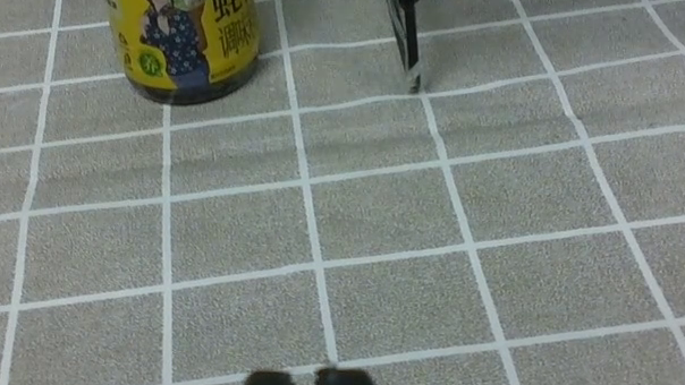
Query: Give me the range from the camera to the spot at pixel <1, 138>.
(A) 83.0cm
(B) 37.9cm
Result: B
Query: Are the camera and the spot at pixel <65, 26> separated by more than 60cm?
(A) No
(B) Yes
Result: A
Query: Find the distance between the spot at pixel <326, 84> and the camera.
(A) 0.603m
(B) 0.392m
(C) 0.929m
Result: B
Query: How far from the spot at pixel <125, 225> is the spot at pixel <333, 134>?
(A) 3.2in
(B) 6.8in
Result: A
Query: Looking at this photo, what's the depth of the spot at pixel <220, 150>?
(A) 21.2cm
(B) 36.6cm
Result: B
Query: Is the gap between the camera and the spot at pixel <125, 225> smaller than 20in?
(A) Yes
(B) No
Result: A
